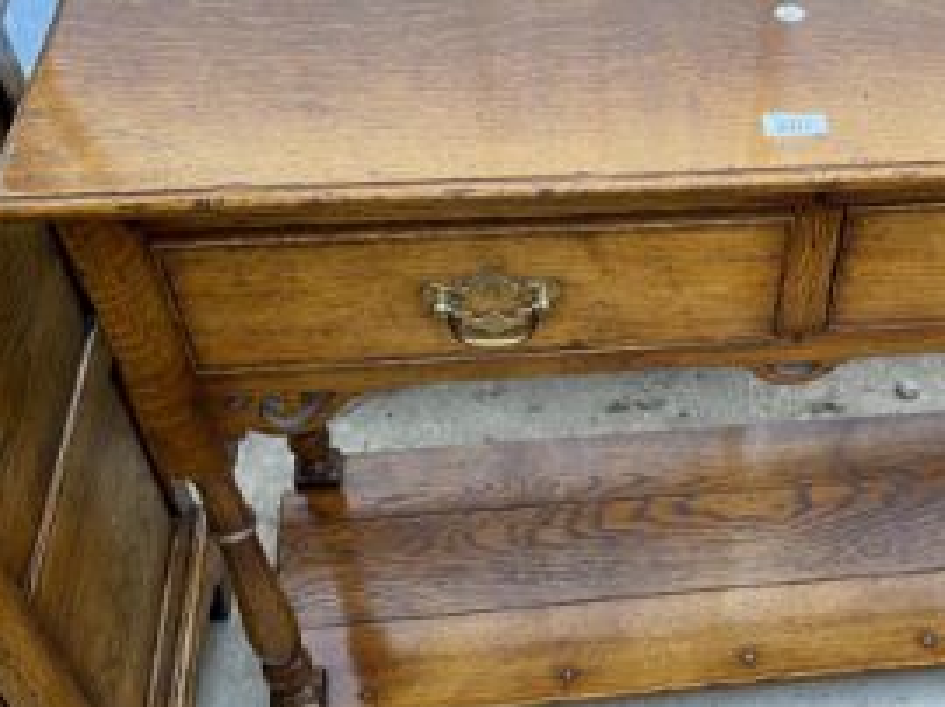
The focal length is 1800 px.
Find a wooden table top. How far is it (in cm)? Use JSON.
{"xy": [705, 50], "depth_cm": 128.0}
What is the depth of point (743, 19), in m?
1.313
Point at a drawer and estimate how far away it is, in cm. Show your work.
Location: (488, 292)
Endpoints: (180, 306), (775, 278)
Size in pixels = √((775 - 180)² + (306 - 278)²) = 596 px
Real size ≈ 41.3 cm
Depth = focal length × real size / size in pixels = 1800 × 41.3 / 596 = 124.7 cm
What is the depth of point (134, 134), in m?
1.165
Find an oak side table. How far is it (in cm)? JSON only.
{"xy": [726, 232], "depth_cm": 124.6}
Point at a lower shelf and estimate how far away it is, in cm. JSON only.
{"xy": [708, 558], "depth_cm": 181.5}
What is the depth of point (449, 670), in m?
1.702
